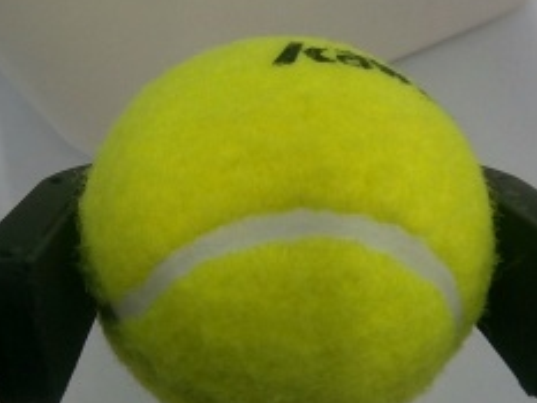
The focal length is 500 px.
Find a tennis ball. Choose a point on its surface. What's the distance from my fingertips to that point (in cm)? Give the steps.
Where the fingertips would meet: at (278, 245), depth ≈ 11.2 cm
Tennis ball: at (284, 210), depth ≈ 6.2 cm
Ahead = object depth - fingertip depth = 6.2 - 11.2 = -5.0 cm
Right of the fingertips ≈ -0.3 cm
Down from the fingertips ≈ -0.8 cm
Total distance = √(ahead² + right² + down²) = √((-5.0)² + (-0.3)² + (-0.8)²) = 5.1 cm
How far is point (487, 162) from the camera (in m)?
0.217
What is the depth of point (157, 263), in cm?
6.6
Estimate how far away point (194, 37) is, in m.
0.162
